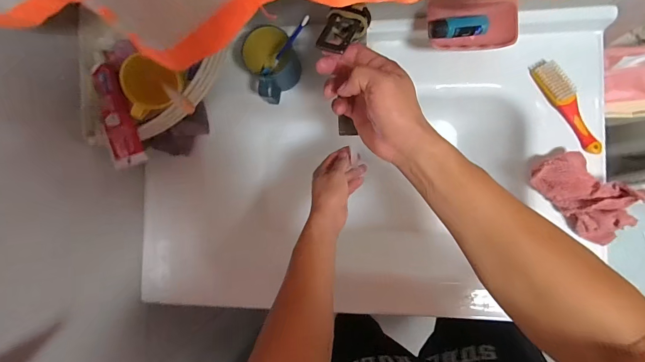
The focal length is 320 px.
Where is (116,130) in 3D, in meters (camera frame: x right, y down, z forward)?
(-0.305, -0.075, 0.479)

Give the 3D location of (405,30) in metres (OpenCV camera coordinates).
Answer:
(0.141, -0.257, 0.551)

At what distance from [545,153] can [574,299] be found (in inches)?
13.79

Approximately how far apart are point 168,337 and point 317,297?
1.790ft

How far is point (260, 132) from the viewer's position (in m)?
0.81

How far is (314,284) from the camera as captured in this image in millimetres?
410

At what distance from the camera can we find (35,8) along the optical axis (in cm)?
27.6

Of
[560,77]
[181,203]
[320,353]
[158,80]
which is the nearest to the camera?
[320,353]

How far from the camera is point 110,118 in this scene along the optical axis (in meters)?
0.48

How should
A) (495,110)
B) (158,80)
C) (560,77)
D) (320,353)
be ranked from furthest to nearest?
(495,110)
(560,77)
(158,80)
(320,353)

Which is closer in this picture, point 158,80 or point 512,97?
point 158,80

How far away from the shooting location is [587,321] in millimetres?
270

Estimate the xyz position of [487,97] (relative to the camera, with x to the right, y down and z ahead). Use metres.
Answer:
(0.310, -0.157, 0.609)

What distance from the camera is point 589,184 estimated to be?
48.5 cm

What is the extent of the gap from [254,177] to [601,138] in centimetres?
66.5

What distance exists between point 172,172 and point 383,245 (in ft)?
1.48

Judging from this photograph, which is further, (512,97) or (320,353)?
(512,97)

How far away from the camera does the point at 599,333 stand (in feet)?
0.87

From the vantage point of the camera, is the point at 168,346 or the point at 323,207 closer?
the point at 323,207

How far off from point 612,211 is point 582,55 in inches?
10.20

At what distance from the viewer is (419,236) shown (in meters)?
0.63

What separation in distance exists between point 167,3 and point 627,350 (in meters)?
0.42

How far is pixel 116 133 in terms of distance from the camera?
0.48 meters
